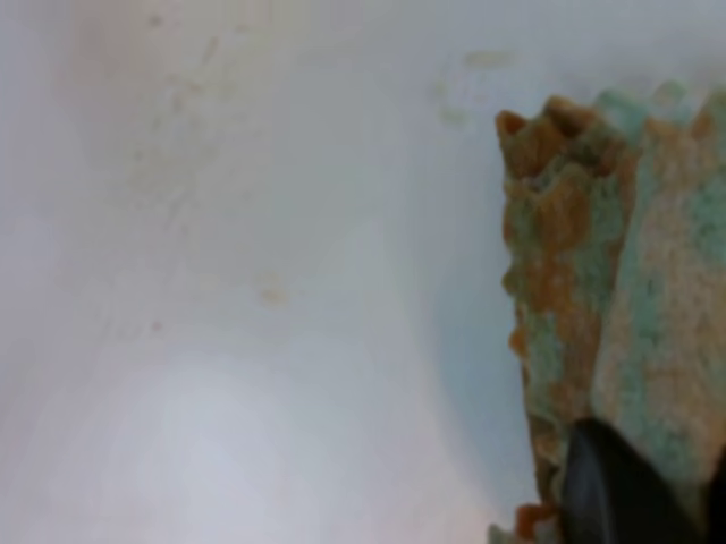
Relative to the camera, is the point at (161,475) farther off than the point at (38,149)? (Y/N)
N
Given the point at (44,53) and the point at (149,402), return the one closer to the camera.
the point at (149,402)
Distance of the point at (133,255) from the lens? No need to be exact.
19cm
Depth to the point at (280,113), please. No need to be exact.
17cm
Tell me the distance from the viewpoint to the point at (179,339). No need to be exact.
18cm
